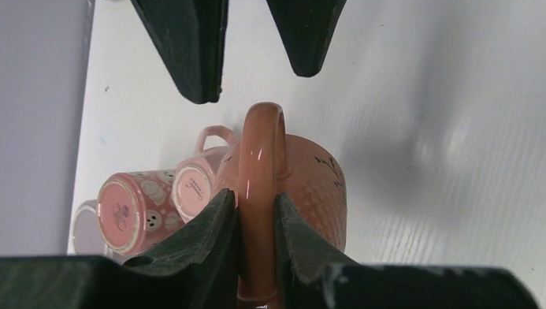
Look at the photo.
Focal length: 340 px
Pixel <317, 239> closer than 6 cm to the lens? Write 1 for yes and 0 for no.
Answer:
0
